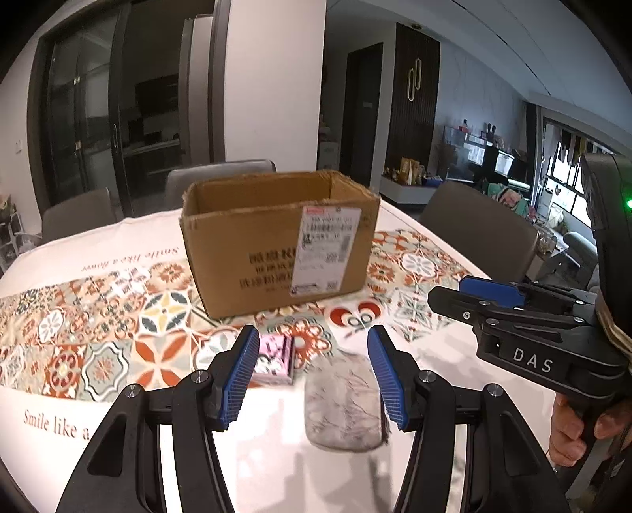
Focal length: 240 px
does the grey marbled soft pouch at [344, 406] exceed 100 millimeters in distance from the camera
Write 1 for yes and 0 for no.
1
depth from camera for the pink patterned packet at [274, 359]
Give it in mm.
236 millimeters
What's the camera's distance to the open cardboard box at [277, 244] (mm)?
270 millimeters
